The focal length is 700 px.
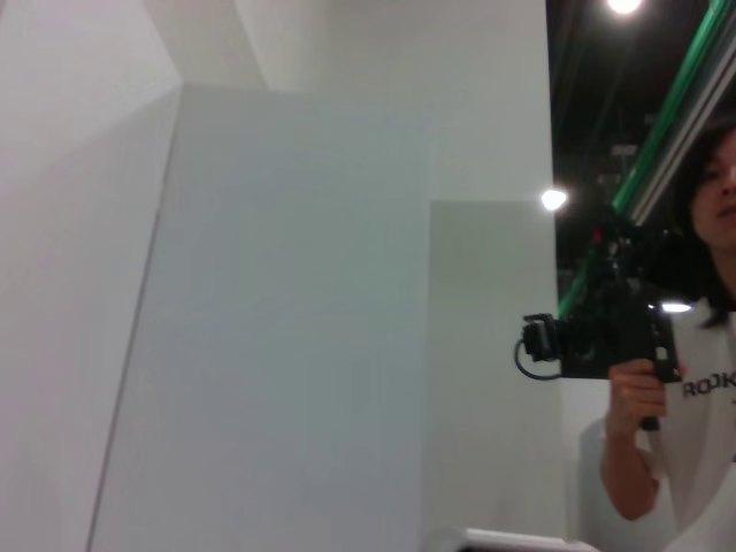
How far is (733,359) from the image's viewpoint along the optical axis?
101.6 centimetres

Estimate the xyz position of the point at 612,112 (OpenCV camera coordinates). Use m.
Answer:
(1.578, -1.047, 4.426)

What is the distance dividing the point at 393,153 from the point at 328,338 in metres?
0.313

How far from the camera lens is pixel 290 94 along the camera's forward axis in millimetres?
1078

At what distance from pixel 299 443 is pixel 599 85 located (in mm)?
3977

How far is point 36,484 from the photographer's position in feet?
2.272

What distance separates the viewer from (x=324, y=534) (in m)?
0.840

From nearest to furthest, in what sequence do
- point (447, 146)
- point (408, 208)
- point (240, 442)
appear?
point (240, 442) < point (408, 208) < point (447, 146)

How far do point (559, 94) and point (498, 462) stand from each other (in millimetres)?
3293

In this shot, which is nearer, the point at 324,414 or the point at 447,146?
the point at 324,414

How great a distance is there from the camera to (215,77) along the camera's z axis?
1259 millimetres

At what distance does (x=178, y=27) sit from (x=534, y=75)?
1.463 meters

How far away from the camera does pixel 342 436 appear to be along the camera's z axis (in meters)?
0.887

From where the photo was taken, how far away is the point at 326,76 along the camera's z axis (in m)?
2.161

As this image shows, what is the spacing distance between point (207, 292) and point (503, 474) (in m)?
1.023

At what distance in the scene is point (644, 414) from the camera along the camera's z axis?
3.050 ft

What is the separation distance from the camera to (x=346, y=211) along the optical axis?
1.008 m

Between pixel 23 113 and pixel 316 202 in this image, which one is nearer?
pixel 23 113

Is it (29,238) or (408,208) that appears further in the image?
(408,208)

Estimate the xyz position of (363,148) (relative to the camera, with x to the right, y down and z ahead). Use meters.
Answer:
(0.005, -0.196, 1.055)

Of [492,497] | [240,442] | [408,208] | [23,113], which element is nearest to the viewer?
[23,113]

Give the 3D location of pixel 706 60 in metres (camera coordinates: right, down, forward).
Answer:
(1.423, -0.900, 2.908)

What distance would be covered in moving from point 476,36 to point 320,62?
21.23 inches
